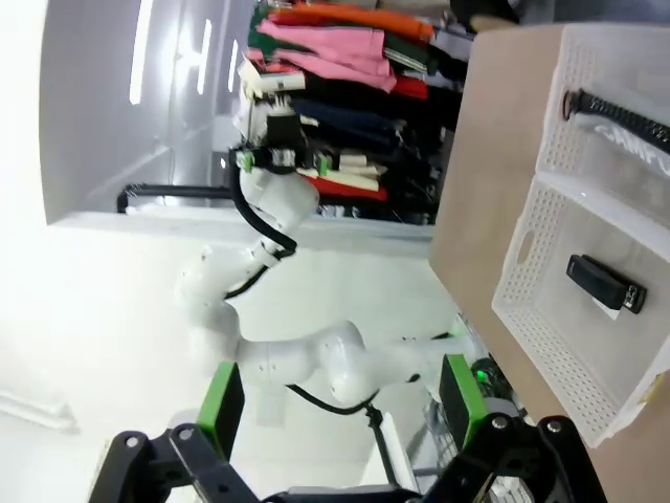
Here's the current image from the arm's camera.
1. How far apart are the spot at (x=108, y=183) and the spot at (x=65, y=384) in real space, point to point?
(1) 1.5 m
(2) 0.8 m
1
2. Which object lies further away from the lens, the spot at (x=108, y=183) or the spot at (x=224, y=351)?
(1) the spot at (x=224, y=351)
(2) the spot at (x=108, y=183)
2
3. Which is nearer to us in this shot, the spot at (x=65, y=384) or the spot at (x=21, y=242)?
(1) the spot at (x=21, y=242)
(2) the spot at (x=65, y=384)
1
4. Has the spot at (x=455, y=469) got more than 0.062 m of space between it and the camera?
(1) Yes
(2) No
1
5. From the camera, how far is the spot at (x=409, y=47)?
(1) 1.5 m
(2) 6.8 m
(3) 3.2 m
1
6. camera to the spot at (x=334, y=439) distance pls
(1) 4.0 m
(2) 2.4 m
2
7. Next, the distance between the spot at (x=409, y=47) and the spot at (x=334, y=439).
(1) 1.2 m
(2) 2.4 m
(3) 0.3 m
(4) 0.6 m
2
